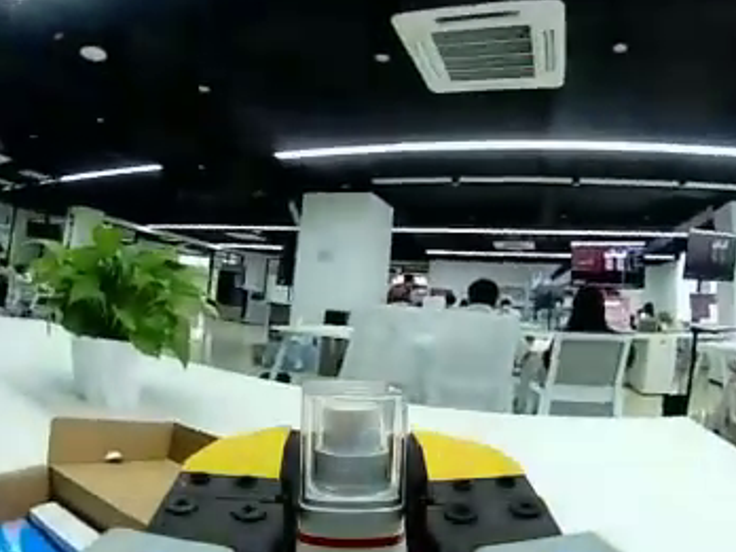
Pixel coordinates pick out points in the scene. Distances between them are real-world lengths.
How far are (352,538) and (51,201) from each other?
634.7cm

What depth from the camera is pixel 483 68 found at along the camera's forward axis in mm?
2548

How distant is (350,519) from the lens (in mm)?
98

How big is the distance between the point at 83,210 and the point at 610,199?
21.599ft

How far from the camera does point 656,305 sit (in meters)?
4.624

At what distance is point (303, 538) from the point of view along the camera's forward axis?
98 mm

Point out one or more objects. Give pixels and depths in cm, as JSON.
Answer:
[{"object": "potted plant", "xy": [113, 301], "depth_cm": 68.6}, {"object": "box", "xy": [113, 460], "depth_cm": 31.6}]

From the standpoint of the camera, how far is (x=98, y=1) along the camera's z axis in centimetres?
210.0

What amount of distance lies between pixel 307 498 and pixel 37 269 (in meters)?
0.849

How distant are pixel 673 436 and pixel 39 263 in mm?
1299

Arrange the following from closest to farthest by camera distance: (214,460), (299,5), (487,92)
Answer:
1. (214,460)
2. (299,5)
3. (487,92)

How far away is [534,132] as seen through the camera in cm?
352.9

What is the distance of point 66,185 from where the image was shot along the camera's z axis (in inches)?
191.98

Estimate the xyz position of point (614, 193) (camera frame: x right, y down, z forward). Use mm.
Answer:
(2894, -891, 4587)

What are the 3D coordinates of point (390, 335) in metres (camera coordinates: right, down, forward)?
(0.064, 0.168, 1.255)

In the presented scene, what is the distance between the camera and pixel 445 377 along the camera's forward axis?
3.834 ft

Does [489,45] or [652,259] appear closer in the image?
[489,45]

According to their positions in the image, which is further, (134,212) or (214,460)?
(134,212)
